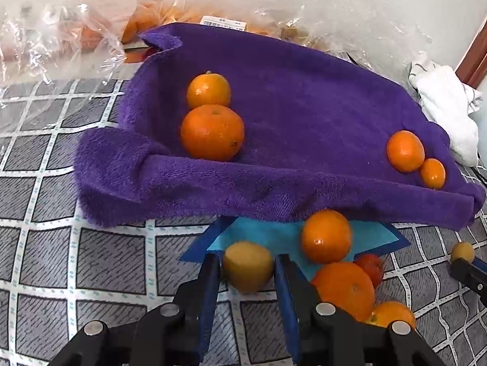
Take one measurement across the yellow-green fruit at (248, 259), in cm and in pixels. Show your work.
True size: about 2.6 cm
Opposite edges: (248, 241), (248, 293)
Size in pixels = 293 - 241 = 52 px
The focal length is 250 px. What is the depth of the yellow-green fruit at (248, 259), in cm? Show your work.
Distance = focal length * true size / size in pixels = 250 * 2.6 / 52 = 12.5 cm
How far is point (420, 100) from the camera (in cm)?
35.2
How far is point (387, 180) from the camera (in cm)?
20.9
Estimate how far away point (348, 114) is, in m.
0.255
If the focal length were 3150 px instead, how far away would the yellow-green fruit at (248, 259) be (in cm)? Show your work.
Distance = focal length * true size / size in pixels = 3150 * 2.6 / 52 = 157.5 cm
